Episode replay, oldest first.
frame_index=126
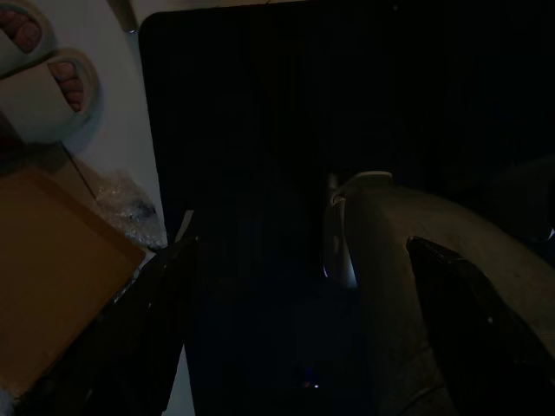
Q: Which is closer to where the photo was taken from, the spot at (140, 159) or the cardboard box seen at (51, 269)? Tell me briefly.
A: The cardboard box seen at (51, 269), I think.
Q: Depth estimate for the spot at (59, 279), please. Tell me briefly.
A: It's 489 mm away.
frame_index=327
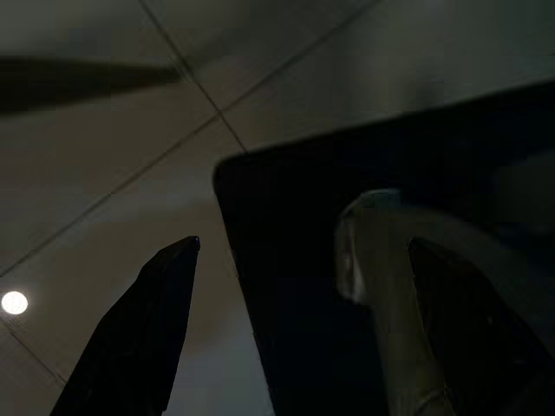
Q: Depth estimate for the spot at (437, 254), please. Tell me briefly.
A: It's roughly 96 mm from the lens.
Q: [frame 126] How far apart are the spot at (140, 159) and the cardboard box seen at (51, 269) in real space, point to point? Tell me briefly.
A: approx 238 mm
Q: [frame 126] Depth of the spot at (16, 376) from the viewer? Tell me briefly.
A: Around 383 mm.
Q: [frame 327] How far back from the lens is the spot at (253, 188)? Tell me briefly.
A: Approximately 649 mm.
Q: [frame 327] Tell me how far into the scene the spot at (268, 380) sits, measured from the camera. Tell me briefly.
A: Around 700 mm.
